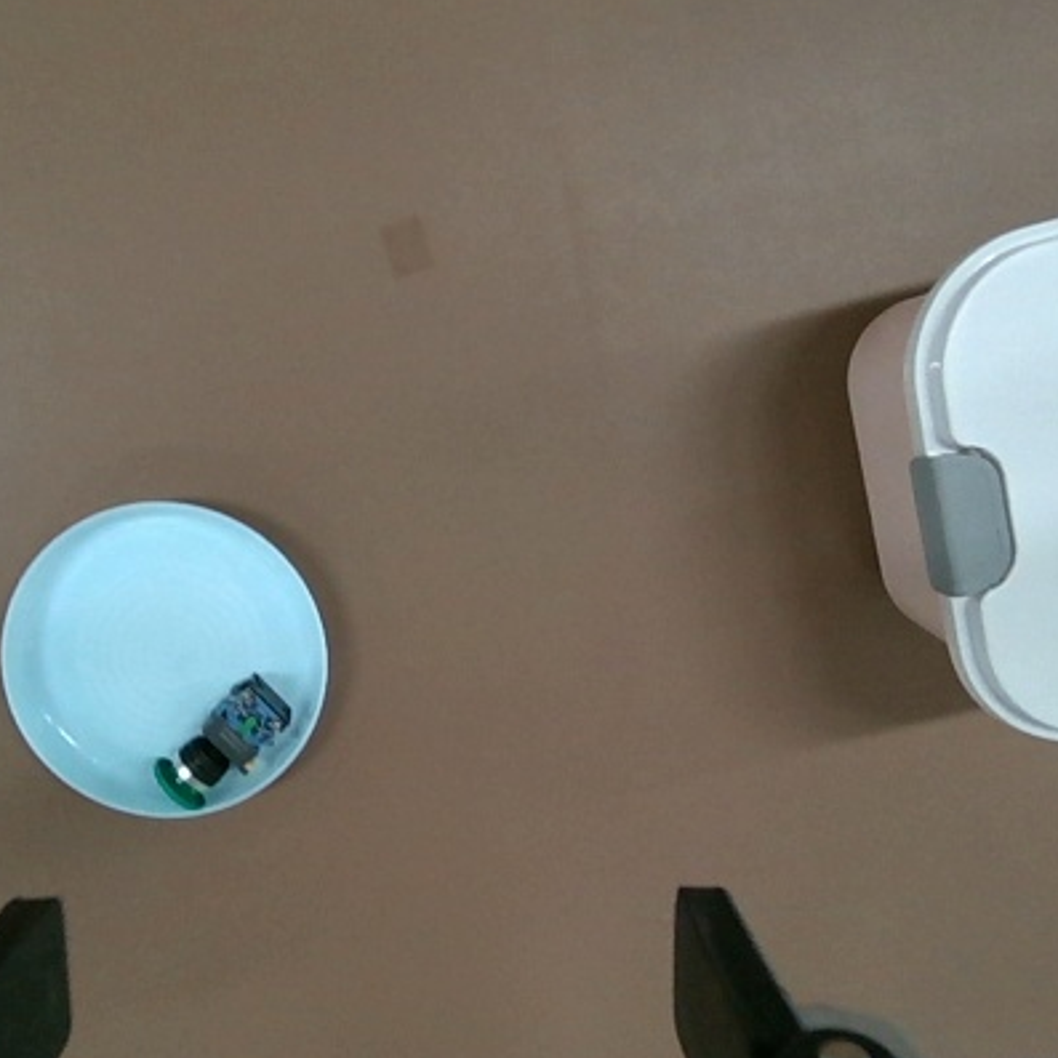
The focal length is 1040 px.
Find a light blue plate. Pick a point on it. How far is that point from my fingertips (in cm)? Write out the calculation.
Where the fingertips would meet: at (378, 913), depth ≈ 16.4 cm
Light blue plate: at (158, 603), depth ≈ 59.7 cm
Forward = object depth − fingertip depth = 59.7 − 16.4 = 43.3 cm
Right of the fingertips ≈ -15.4 cm
Down from the fingertips ≈ -1.6 cm
Total distance = √(forward² + right² + down²) = √(43.3² + (-15.4)² + (-1.6)²) = 46.0 cm
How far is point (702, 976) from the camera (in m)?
0.131
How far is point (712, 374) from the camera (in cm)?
59.3
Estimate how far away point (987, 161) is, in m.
0.582
